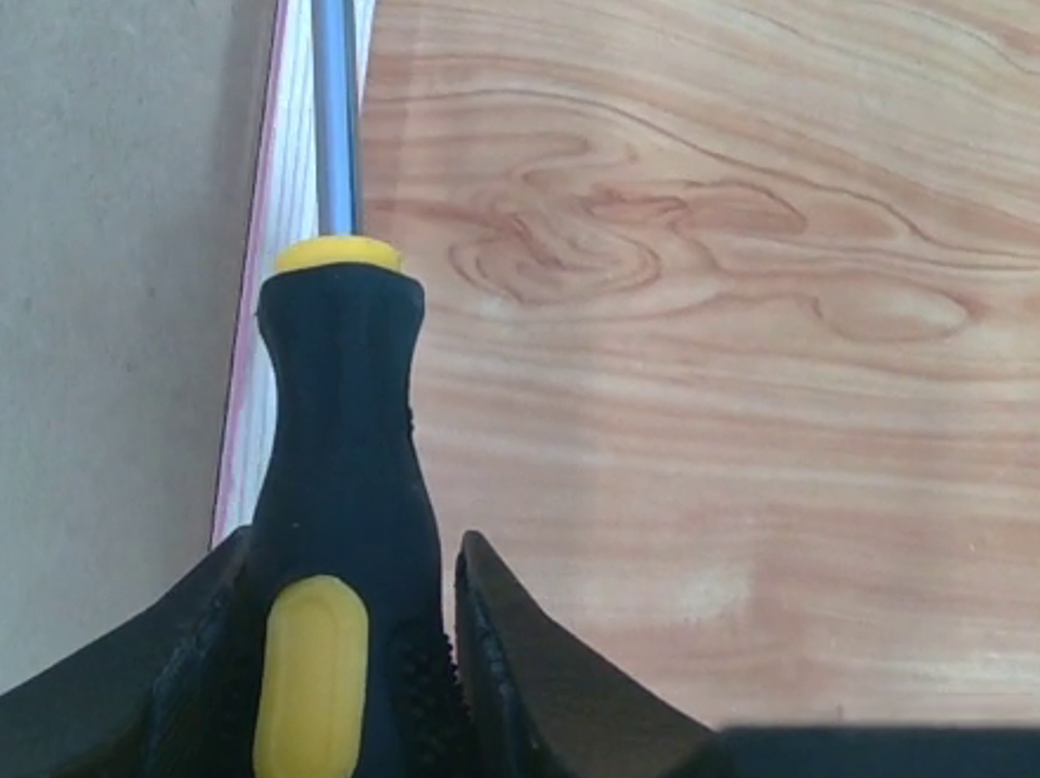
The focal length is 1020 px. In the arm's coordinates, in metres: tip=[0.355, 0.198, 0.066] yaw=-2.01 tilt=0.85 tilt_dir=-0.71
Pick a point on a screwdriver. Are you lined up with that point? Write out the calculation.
Screwdriver: at (343, 430)
Where the gripper would land if lowered straight down: (360, 556)
Error right in the picture ≈ -0.010 m
Error up in the picture ≈ 0.021 m
Picture right, in the arm's axes = (cos(yaw), sin(yaw)) = (cos(-2.01), sin(-2.01)) = (-0.425, -0.905)
Picture up, in the arm's axes = (-sin(yaw), cos(yaw)) = (0.905, -0.425)
Move = error right · picture right + error up · picture up = -0.010 · (-0.425, -0.905) + 0.021 · (0.905, -0.425) = (0.023, 0.000) m
Target = tip + move = (0.355, 0.198) + (0.023, 0.000) = (0.378, 0.198) m
Length of the move = √(0.023² + 0.000²) = 0.023 m
Lined up (within 0.02 m)? 0.023 ≥ 0.02, so no
